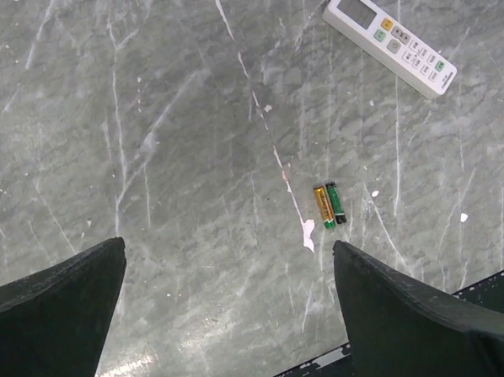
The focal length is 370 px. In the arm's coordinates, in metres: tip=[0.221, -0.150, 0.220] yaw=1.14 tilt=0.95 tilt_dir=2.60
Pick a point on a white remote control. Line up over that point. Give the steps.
White remote control: pixel (356, 17)
Going straight down, the gripper lands at: (203, 232)
Error right in the image ≈ 0.147 m
Error up in the image ≈ 0.215 m
Image right, in the arm's axes = (cos(yaw), sin(yaw)) = (cos(1.14), sin(1.14)) = (0.418, 0.909)
Image up, in the arm's axes = (-sin(yaw), cos(yaw)) = (-0.909, 0.418)
Move = error right * image right + error up * image up = 0.147 * (0.418, 0.909) + 0.215 * (-0.909, 0.418) = (-0.134, 0.223) m
Target = tip + move = (0.221, -0.150) + (-0.134, 0.223) = (0.087, 0.073) m
Length of the move = sqrt((-0.134)^2 + 0.223^2) = 0.260 m
Already lined up (within 0.02 m)? 0.260 >= 0.02, so no
